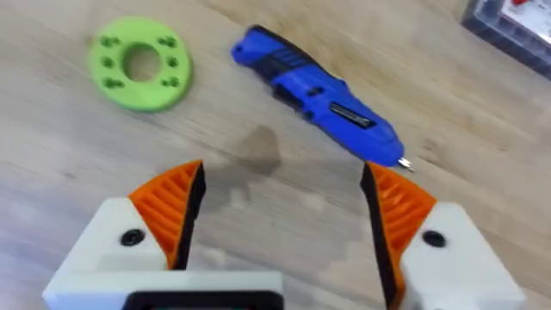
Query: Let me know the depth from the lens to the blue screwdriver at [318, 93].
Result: about 12.3 in
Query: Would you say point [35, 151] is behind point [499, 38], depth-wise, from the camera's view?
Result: no
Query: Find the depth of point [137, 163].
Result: about 12.4 in
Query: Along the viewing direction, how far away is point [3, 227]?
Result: about 11.4 in
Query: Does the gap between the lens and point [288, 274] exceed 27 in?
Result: no
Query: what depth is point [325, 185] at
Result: about 13.9 in
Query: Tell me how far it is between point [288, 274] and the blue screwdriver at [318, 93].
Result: about 7.6 in
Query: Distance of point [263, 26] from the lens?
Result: about 13.8 in
